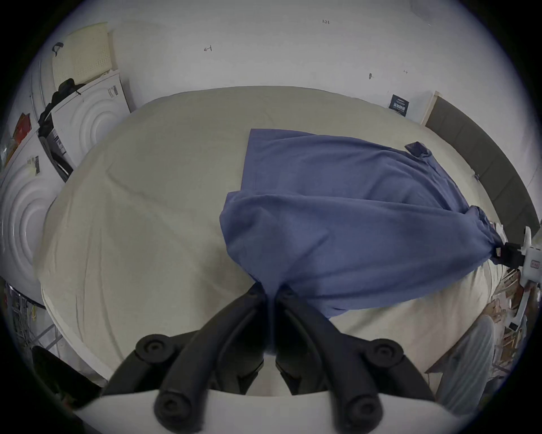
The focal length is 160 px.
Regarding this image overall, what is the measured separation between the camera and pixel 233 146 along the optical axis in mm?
274

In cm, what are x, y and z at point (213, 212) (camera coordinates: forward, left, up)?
(19.2, 7.2, 0.7)

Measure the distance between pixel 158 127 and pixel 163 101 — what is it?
0.537m

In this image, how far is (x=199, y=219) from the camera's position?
0.186 meters

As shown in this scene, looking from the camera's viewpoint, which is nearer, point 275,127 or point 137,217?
point 137,217

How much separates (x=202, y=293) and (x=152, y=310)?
6.7 centimetres

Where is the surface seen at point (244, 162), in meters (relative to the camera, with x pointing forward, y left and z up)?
(0.242, 0.043, 0.088)

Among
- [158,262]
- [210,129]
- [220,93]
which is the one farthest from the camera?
[220,93]

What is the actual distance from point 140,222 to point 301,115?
0.442m

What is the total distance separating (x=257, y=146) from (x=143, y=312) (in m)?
0.295

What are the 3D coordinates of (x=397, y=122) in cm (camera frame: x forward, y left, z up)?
(52.6, -61.1, 46.3)

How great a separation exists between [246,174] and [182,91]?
102.8 cm

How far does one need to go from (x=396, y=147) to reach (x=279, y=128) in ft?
1.121

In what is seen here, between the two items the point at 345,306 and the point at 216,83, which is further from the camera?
the point at 216,83

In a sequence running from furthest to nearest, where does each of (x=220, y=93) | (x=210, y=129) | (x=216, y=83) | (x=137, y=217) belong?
1. (x=216, y=83)
2. (x=220, y=93)
3. (x=210, y=129)
4. (x=137, y=217)

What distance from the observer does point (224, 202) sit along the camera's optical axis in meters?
0.200

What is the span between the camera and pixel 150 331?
111 millimetres

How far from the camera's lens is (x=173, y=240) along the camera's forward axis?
0.557 feet

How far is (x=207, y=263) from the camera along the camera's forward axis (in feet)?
0.522

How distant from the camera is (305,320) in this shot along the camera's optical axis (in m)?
0.063

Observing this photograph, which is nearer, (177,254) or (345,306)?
(345,306)

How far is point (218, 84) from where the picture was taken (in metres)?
0.709

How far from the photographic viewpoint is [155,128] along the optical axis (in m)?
0.357
